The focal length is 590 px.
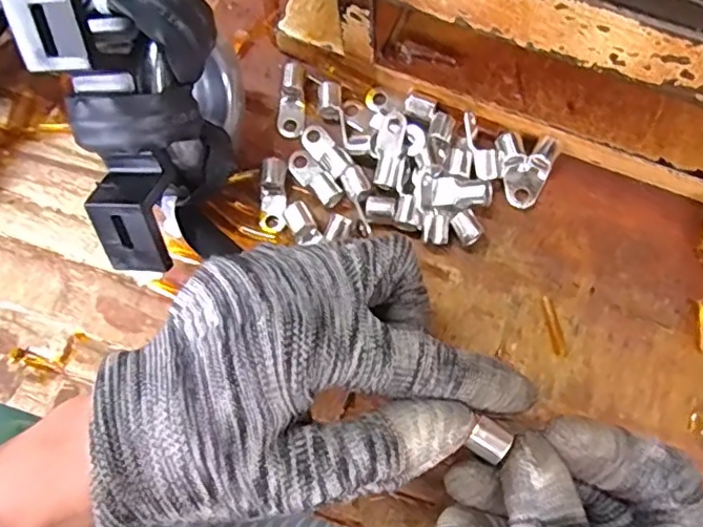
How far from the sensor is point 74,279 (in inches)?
10.35

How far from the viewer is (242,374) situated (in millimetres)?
160

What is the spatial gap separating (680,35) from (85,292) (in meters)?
0.24

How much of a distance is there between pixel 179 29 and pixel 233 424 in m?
0.14

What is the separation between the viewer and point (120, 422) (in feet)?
0.56

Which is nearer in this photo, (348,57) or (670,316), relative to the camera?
(670,316)

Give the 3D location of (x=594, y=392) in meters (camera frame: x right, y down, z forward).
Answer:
(0.099, 0.053, 0.234)

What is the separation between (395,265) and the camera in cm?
19.4

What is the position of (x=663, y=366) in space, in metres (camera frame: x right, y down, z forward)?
(0.128, 0.043, 0.235)

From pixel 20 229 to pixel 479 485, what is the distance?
0.22 m

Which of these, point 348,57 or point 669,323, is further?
point 348,57

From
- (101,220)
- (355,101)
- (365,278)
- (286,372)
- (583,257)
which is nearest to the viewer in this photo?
(286,372)

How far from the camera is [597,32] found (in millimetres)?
198

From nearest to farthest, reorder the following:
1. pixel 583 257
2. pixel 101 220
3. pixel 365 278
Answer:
pixel 365 278
pixel 101 220
pixel 583 257

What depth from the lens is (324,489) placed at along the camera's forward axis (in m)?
0.16

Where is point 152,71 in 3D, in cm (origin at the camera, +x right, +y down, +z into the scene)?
(-6.9, -6.5, 21.7)

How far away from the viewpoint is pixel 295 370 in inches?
6.33

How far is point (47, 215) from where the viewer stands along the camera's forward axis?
276 mm

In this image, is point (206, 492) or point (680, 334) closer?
point (206, 492)

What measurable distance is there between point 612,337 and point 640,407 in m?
0.03

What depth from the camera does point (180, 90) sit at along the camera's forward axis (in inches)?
8.71

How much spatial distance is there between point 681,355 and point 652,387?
1.9 centimetres

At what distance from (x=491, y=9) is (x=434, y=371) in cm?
12.6
